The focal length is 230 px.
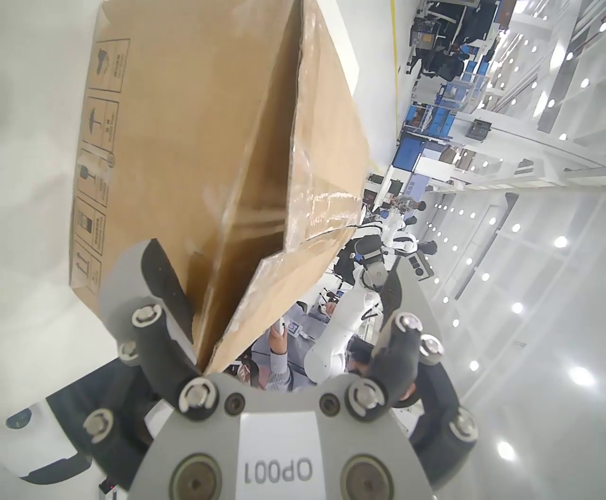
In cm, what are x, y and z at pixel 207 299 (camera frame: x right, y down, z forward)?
(-3.6, 2.4, 10.1)

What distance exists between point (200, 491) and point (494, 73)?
926.5cm

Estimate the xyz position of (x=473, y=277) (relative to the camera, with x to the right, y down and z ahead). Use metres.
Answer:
(5.855, 0.982, 6.911)

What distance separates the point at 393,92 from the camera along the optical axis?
4012 millimetres

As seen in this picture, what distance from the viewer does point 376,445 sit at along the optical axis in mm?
57

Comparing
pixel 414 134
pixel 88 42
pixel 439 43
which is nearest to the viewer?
pixel 88 42

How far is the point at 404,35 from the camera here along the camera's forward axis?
10.371 feet

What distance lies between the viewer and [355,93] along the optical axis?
2.431 m

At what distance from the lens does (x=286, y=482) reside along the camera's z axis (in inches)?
2.03

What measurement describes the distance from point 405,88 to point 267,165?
21.294ft

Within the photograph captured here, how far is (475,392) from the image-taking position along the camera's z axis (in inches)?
238.01

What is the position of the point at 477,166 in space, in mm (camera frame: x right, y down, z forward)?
(6009, -2520, 6864)

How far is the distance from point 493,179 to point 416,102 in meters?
3.347

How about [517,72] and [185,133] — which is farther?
[517,72]

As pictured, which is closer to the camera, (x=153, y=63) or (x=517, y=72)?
(x=153, y=63)

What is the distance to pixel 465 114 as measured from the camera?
20.542 feet

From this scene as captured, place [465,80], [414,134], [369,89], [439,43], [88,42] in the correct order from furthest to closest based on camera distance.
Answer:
[414,134] → [465,80] → [439,43] → [369,89] → [88,42]

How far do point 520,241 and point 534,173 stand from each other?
187.5cm

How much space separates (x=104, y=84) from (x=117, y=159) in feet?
0.185

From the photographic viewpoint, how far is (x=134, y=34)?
124 mm

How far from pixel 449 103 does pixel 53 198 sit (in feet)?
26.764

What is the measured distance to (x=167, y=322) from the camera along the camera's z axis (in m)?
0.076
